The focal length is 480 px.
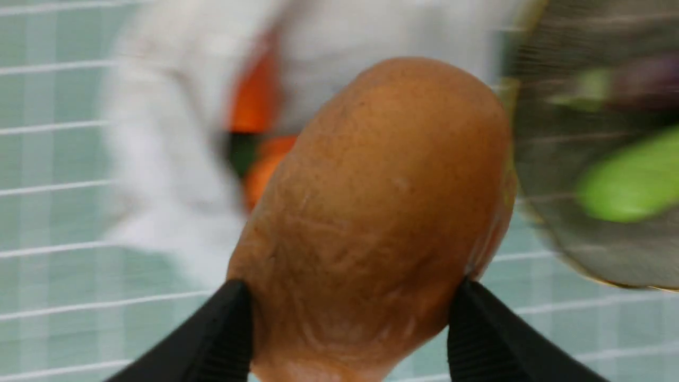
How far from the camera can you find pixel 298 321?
4.24 inches

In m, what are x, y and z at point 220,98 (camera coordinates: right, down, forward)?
(-0.069, -0.056, 0.273)

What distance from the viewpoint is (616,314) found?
328 millimetres

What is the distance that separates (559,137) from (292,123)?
173 mm

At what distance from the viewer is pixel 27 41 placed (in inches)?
12.39

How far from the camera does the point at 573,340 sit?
0.327 metres

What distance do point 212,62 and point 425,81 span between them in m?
0.189

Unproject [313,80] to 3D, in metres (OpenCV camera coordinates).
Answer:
(-0.018, -0.075, 0.306)

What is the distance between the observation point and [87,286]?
311mm

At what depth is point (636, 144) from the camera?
1.009 ft

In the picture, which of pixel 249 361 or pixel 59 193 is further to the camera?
pixel 59 193

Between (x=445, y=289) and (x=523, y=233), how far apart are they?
0.766 ft

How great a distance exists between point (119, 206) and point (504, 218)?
0.267 m

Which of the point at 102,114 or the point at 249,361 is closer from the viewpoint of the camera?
the point at 249,361

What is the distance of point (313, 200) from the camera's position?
104 mm

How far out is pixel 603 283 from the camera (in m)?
0.319

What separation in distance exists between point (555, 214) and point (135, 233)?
27.3 cm

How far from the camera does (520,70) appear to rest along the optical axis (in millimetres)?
311

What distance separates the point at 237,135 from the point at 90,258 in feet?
0.428

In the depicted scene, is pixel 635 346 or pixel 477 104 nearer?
pixel 477 104

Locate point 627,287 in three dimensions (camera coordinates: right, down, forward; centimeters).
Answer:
(18.8, 6.0, 31.7)
